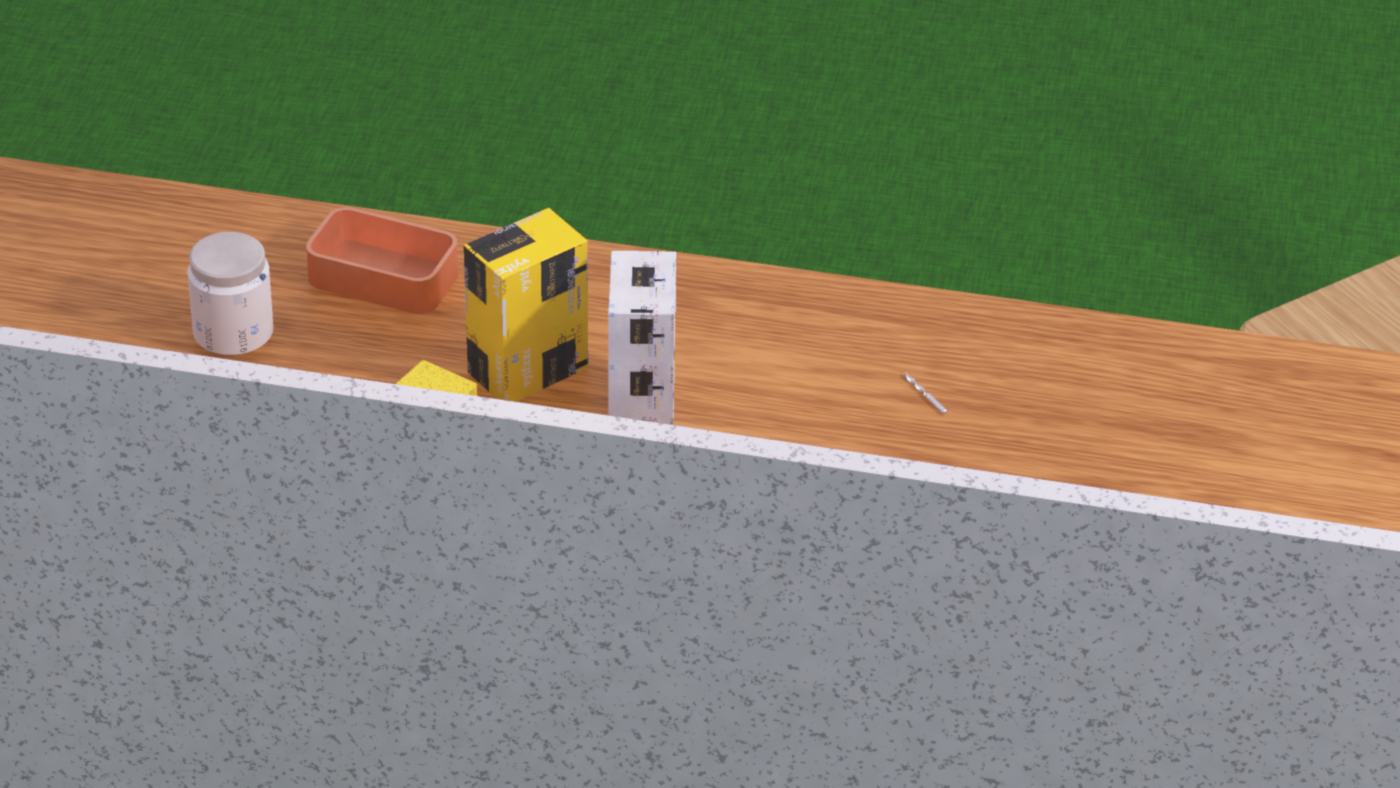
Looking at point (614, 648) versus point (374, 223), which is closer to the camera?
point (614, 648)

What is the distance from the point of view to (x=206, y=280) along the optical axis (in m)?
3.626

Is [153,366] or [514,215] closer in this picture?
[153,366]

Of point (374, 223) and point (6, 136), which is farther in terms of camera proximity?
point (6, 136)

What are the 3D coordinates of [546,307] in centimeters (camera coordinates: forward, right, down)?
(359.0, -14.4, -8.1)

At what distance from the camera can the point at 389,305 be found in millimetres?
3742

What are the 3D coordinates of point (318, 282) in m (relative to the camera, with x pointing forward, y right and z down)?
(3.758, -0.375, -0.110)

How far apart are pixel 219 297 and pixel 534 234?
31.1cm

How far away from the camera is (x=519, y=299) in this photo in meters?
3.560

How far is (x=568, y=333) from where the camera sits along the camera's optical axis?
362.9 cm

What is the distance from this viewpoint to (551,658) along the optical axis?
2959mm

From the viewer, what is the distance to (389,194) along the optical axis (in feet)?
17.628

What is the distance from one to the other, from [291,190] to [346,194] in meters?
0.078

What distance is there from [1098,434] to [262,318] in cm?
80.6

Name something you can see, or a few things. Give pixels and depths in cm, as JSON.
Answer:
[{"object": "tray", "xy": [382, 260], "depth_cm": 379.5}]

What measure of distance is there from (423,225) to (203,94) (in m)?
1.849

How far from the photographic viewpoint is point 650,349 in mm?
3524

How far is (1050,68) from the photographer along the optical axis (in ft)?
18.472
